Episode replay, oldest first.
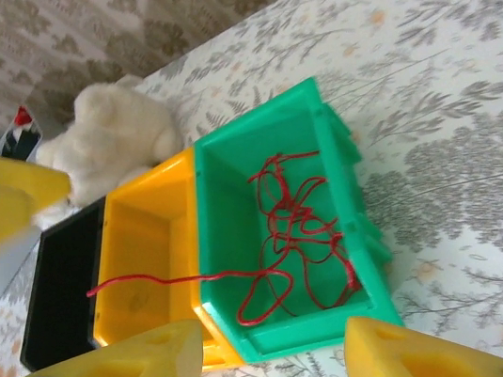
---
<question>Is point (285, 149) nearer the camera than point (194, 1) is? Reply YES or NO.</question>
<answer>YES.</answer>
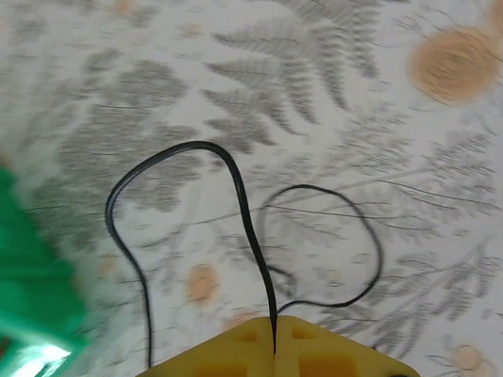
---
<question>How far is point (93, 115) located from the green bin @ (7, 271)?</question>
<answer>0.114 m.</answer>
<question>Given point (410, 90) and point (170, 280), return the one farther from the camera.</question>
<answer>Point (170, 280).</answer>
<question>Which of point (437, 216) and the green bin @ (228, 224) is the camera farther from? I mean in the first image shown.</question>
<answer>The green bin @ (228, 224).</answer>
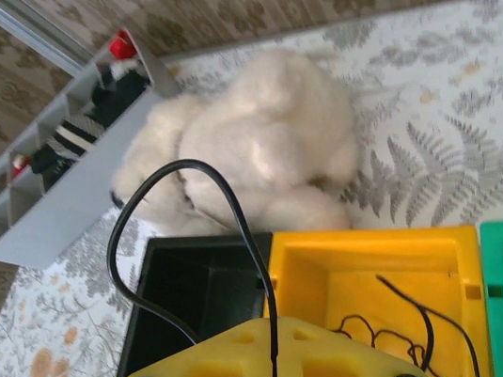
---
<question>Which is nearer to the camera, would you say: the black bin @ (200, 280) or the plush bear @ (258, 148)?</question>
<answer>The plush bear.</answer>
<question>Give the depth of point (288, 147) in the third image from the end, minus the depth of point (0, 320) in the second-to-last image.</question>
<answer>0.153 m.</answer>
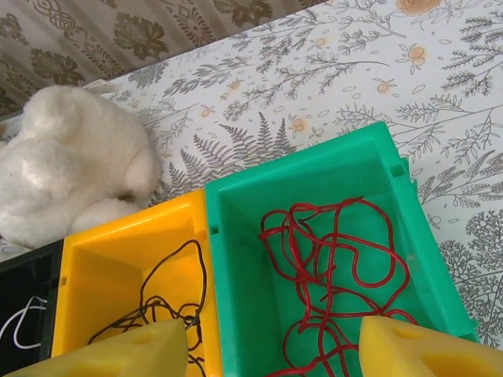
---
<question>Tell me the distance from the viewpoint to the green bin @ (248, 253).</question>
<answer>0.250 m.</answer>
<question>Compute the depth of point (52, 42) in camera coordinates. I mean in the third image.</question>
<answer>0.622 m.</answer>
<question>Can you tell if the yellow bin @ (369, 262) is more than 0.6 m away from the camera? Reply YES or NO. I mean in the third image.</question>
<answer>NO.</answer>
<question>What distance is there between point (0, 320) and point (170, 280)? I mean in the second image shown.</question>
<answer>0.081 m.</answer>
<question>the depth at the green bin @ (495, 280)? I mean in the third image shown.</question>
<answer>0.166 m.</answer>
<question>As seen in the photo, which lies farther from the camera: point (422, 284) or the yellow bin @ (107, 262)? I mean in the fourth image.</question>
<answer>The yellow bin @ (107, 262).</answer>
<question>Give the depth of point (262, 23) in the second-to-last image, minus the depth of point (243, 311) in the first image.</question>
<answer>0.191 m.</answer>
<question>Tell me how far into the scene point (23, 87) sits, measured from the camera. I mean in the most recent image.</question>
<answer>0.549 m.</answer>
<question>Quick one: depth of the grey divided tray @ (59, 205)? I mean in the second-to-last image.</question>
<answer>0.441 m.</answer>
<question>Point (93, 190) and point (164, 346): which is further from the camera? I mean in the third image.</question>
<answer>Point (93, 190).</answer>
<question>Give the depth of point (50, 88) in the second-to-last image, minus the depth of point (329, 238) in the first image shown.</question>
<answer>0.356 m.</answer>
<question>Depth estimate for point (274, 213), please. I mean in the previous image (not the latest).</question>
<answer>0.286 m.</answer>
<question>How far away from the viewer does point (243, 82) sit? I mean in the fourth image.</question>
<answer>0.384 m.</answer>
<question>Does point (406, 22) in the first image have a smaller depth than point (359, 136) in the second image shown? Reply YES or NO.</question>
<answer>NO.</answer>
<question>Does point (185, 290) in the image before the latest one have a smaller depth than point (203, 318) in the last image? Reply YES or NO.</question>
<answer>NO.</answer>
